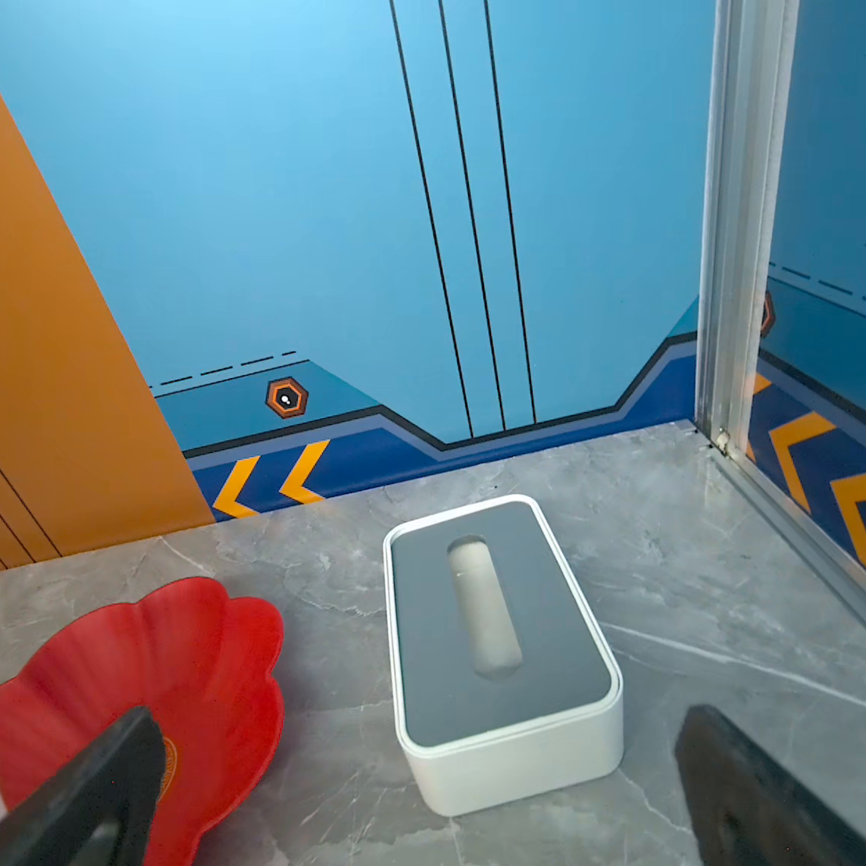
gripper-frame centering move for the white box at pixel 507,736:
Right 43 millimetres / down 156 millimetres
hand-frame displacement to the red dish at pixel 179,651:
Left 195 millimetres / down 239 millimetres / forward 235 millimetres
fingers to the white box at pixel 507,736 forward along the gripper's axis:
106 millimetres
